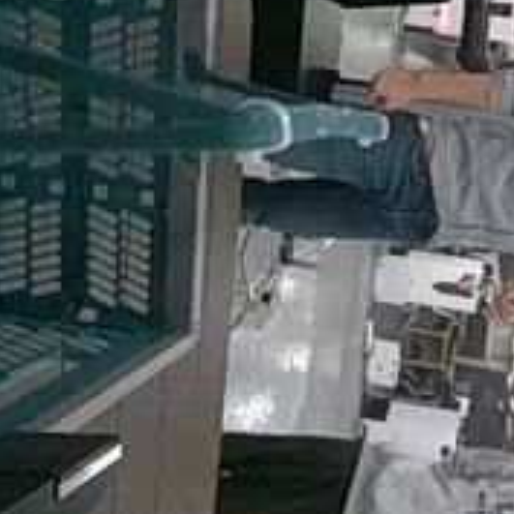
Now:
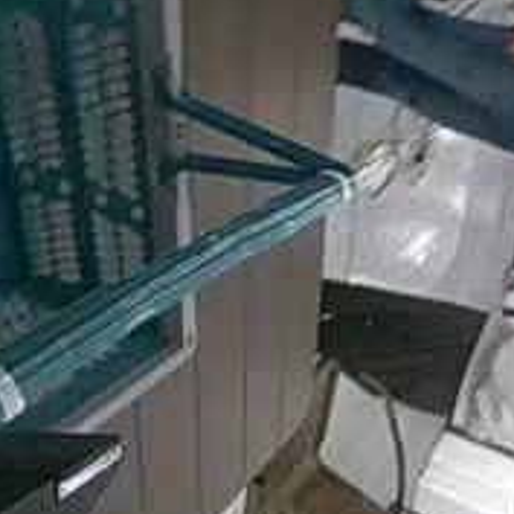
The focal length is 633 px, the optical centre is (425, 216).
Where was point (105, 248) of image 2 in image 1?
[100, 243]
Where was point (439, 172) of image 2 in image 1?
[284, 318]
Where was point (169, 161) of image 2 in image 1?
[196, 134]
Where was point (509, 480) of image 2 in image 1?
out of view
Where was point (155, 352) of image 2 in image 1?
[163, 338]
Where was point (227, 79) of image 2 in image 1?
hidden
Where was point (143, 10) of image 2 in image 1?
out of view
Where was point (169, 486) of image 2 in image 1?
out of view
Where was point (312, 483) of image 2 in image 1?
out of view
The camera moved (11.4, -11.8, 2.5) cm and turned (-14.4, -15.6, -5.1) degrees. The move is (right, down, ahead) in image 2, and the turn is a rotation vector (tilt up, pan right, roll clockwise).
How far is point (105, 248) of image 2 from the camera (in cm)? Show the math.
In image 1: (100, 243)
Lens distortion: small
Corrected for the turn = (100, 243) rotated by (14.4, 15.6, 5.1) degrees = (296, 66)
Parallax in x = 296 - 105 = 191 px
Pixels from centre = 296 - 425 = -129 px
Depth = (focal length · move right - pixels from centre · move ahead) / parallax = (633 · 11.4 - (-129) · 2.5) / 191 = (7216.2 - (-322.5)) / 191 = 7538.7 / 191 = 39.5 cm
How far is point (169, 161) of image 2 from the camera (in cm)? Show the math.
In image 1: (196, 134)
Lens distortion: small
Corrected for the turn = (196, 134) rotated by (14.4, 15.6, 5.1) degrees = (384, -41)
Parallax in x = 384 - 169 = 215 px
Pixels from centre = 384 - 425 = -41 px
Depth = (focal length · move right - pixels from centre · move ahead) / parallax = (633 · 11.4 - (-41) · 2.5) / 215 = (7216.2 - (-102.5)) / 215 = 7318.7 / 215 = 34.0 cm
